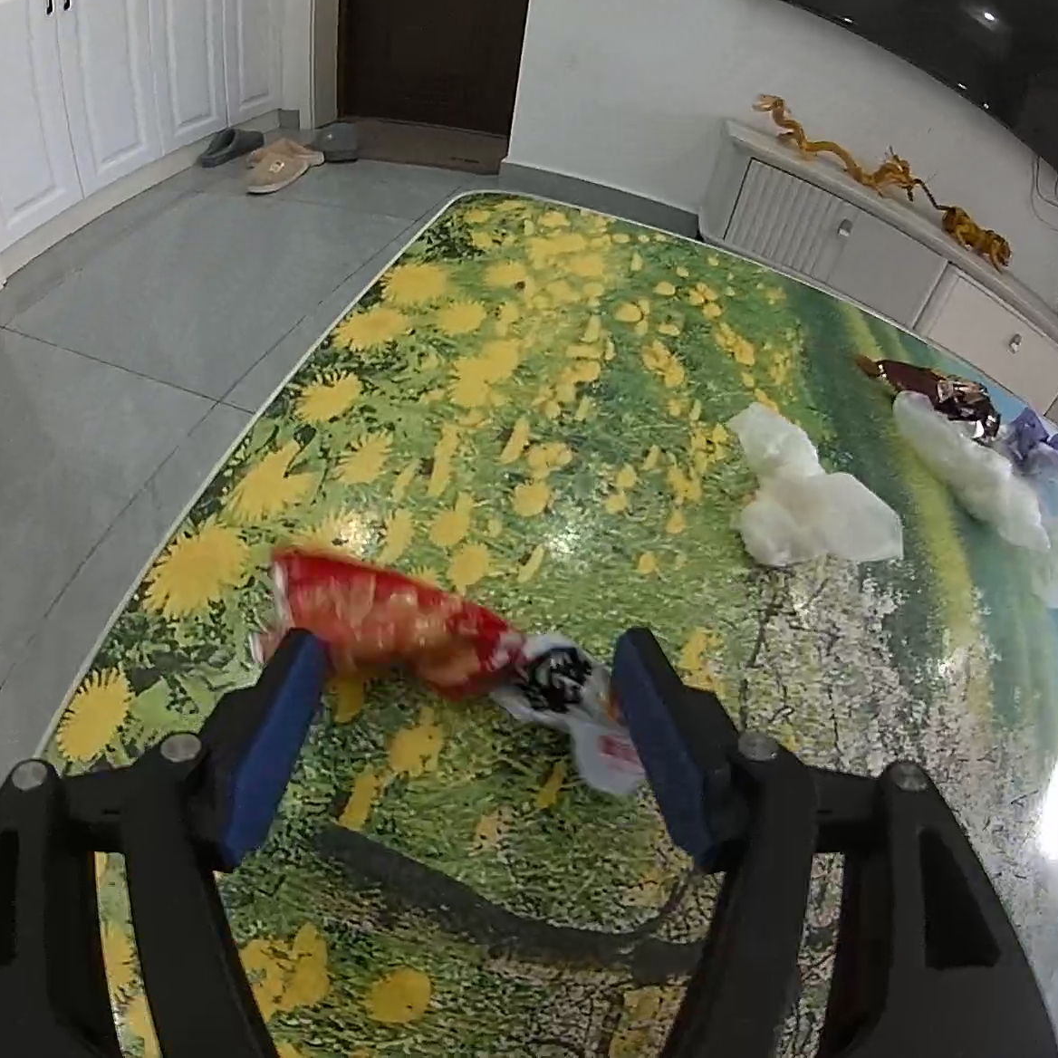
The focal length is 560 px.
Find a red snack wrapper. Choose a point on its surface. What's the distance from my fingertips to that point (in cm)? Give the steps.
Where the fingertips would meet: pixel (468, 636), depth ≈ 13.1 cm
Red snack wrapper: pixel (374, 618), depth ≈ 12.7 cm
Ahead = object depth − fingertip depth = 12.7 − 13.1 = -0.4 cm
Right of the fingertips ≈ -2.2 cm
Down from the fingertips ≈ -0.5 cm
Total distance = √(ahead² + right² + down²) = √((-0.4)² + (-2.2)² + (-0.5)²) = 2.3 cm
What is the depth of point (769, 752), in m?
0.070
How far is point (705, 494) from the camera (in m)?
0.192
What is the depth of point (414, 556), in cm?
16.6
